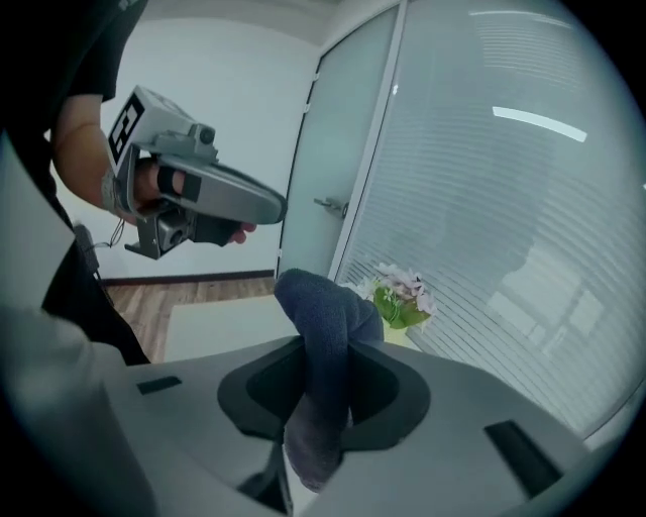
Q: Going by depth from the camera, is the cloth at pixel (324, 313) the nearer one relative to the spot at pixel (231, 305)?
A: yes
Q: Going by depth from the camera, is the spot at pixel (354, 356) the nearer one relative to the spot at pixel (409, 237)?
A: yes
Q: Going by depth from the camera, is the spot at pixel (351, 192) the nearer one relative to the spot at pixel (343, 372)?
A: no
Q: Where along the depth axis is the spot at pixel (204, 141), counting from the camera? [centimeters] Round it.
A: 11
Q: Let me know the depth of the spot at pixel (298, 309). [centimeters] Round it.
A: 9
